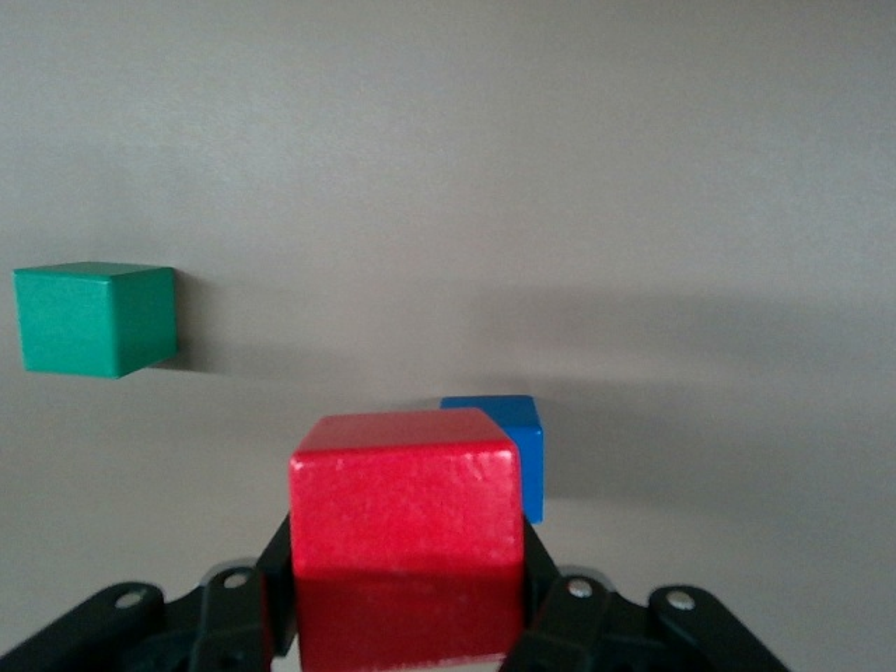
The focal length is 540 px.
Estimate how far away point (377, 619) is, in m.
0.120
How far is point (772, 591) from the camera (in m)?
0.306
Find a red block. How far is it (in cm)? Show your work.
Position in the image: (406, 514)
Opposite edges: (293, 546), (521, 534)
Size in pixels = sqrt((521 - 293)**2 + (546 - 534)**2) = 228 px
True size ~ 5.1 cm
Depth = focal length * true size / size in pixels = 540 * 5.1 / 228 = 12.1 cm
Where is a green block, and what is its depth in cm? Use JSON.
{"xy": [94, 318], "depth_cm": 24.5}
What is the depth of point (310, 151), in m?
0.272
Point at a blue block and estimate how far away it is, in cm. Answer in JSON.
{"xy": [514, 413], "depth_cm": 26.4}
